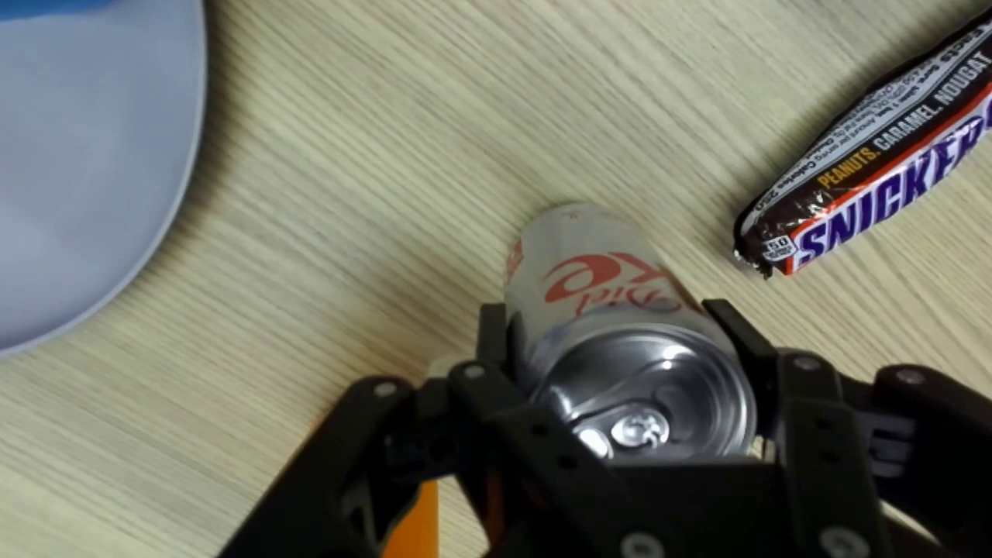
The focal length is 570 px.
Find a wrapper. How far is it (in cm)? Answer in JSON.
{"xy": [875, 170], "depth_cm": 18.5}
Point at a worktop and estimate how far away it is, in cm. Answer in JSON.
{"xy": [348, 155], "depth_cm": 21.1}
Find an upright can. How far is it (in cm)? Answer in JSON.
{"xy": [589, 271], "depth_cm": 15.1}
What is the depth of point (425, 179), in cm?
21.4
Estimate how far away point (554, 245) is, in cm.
17.4
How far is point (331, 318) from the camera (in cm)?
23.4
